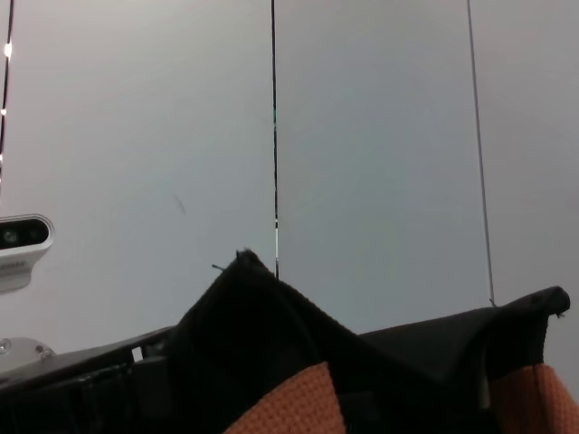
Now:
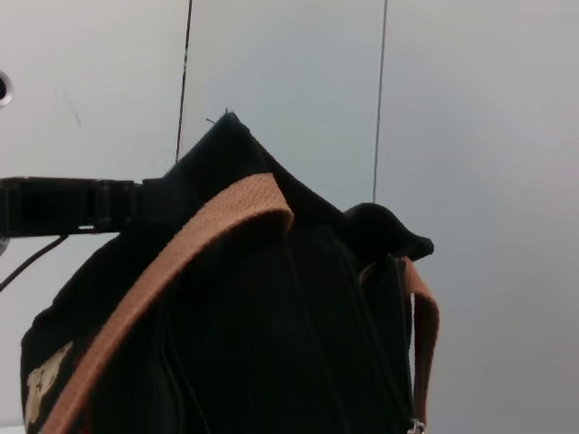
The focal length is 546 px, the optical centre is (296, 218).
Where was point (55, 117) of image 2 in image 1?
[163, 215]
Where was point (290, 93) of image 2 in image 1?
[384, 161]
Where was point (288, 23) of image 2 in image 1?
[373, 92]
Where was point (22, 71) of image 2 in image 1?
[129, 177]
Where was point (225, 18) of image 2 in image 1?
[310, 96]
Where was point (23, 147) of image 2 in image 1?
[137, 247]
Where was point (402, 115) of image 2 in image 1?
[509, 171]
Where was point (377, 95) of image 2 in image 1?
[478, 153]
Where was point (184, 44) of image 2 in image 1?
[273, 126]
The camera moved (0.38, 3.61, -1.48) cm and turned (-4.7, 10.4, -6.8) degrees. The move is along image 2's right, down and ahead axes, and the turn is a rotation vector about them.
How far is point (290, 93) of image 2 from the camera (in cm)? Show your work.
In image 1: (384, 161)
Lens distortion: small
Without the rotation = (384, 161) rotated by (4.7, -10.4, 6.8) degrees = (293, 121)
Parallax in y = 121 − 93 = 28 px
Pixels from centre = 121 − 218 = -97 px
Depth = (focal length × move down − pixels from centre × move ahead) / parallax = (546 × 3.61 − (-97) × (-1.48)) / 28 = (1971.06 − 143.56) / 28 = 1827.5 / 28 = 65.3 cm
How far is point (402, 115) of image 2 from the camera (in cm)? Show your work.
In image 1: (509, 171)
Lens distortion: small
Without the rotation = (509, 171) rotated by (4.7, -10.4, 6.8) degrees = (409, 148)
Parallax in y = 148 − 115 = 33 px
Pixels from centre = 148 − 218 = -70 px
Depth = (focal length × move down − pixels from centre × move ahead) / parallax = (546 × 3.61 − (-70) × (-1.48)) / 33 = (1971.06 − 103.6) / 33 = 1867.46 / 33 = 56.6 cm
